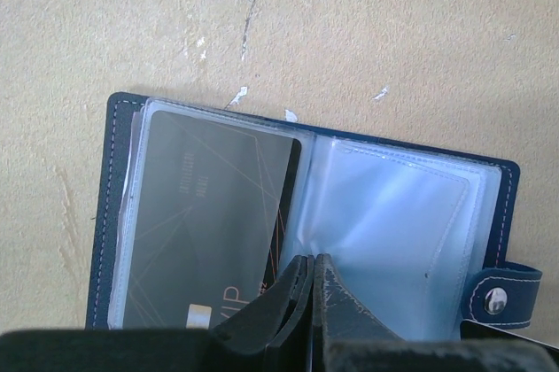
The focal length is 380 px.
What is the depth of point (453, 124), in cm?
15.1
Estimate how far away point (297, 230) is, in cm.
14.4
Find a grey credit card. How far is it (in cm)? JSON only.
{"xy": [220, 168], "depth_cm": 13.7}
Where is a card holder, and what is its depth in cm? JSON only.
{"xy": [399, 206], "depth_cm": 14.4}
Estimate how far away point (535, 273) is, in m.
0.136
